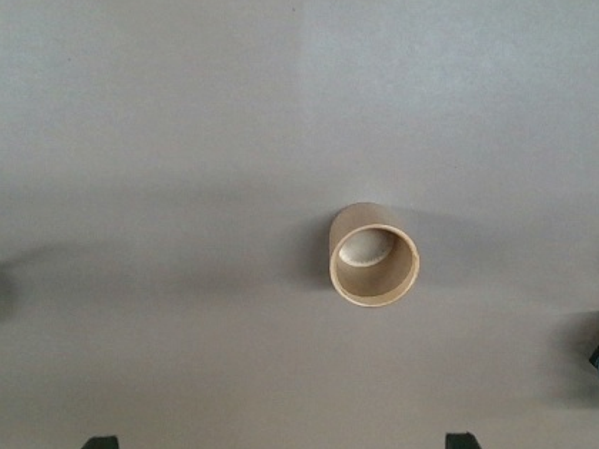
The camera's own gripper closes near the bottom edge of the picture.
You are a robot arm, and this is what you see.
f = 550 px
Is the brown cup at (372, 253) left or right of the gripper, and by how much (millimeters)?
Right by 71 millimeters

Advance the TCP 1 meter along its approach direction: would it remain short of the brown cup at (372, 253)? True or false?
False

